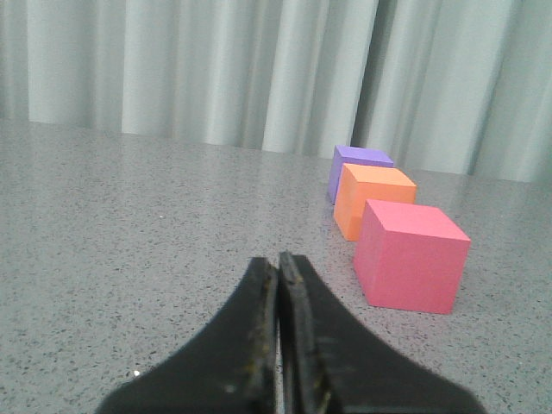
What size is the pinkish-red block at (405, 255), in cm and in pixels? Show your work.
Physical size ≈ 8.1 cm
Opposite edges: (357, 249), (463, 264)
Size in pixels = √((463 - 357)² + (264 - 249)²) = 107 px
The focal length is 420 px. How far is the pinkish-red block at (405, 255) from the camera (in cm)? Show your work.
Distance = focal length · physical size / size in pixels = 420 · 8.1 / 107 = 31.8 cm
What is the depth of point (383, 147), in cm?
72.0
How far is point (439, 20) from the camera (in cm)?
68.7
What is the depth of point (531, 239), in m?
0.478
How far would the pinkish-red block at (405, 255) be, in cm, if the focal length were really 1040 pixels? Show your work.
Distance = focal length · physical size / size in pixels = 1040 · 8.1 / 107 = 78.7 cm
